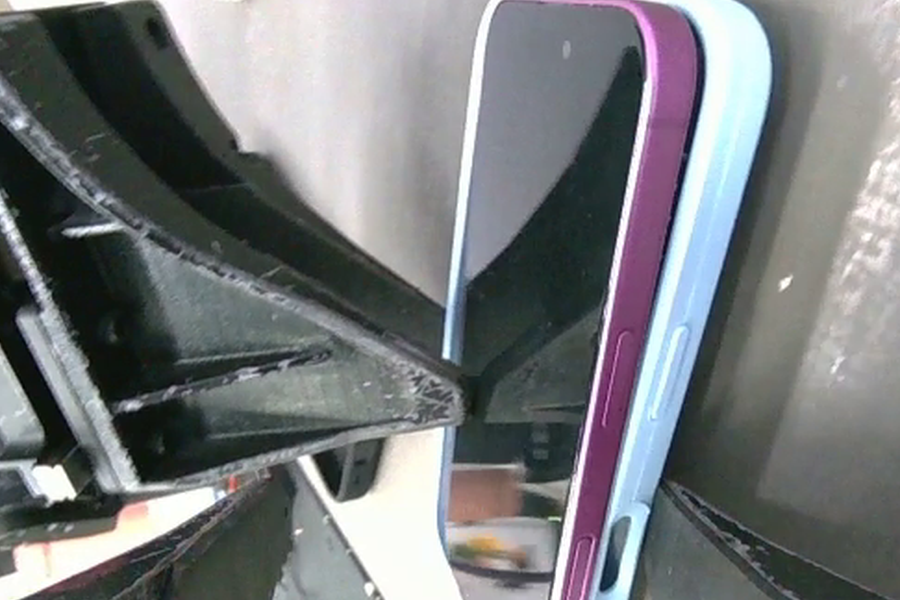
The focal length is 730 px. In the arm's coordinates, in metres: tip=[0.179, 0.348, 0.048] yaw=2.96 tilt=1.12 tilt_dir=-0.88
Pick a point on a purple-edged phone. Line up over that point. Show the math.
Purple-edged phone: at (586, 82)
Going straight down, the gripper lands at: (513, 481)
Gap right in the image ≈ 0.021 m
Gap up in the image ≈ 0.077 m
Image right, in the arm's axes = (cos(yaw), sin(yaw)) = (cos(2.96), sin(2.96)) = (-0.984, 0.181)
Image up, in the arm's axes = (-sin(yaw), cos(yaw)) = (-0.181, -0.984)
Move = gap right · image right + gap up · image up = 0.021 · (-0.984, 0.181) + 0.077 · (-0.181, -0.984) = (-0.035, -0.072) m
Goal = tip + move = (0.179, 0.348) + (-0.035, -0.072) = (0.144, 0.276) m
Distance to move = √((-0.035)² + (-0.072)²) = 0.080 m
Lined up already (within 0.02 m)? 0.080 ≥ 0.02, so no
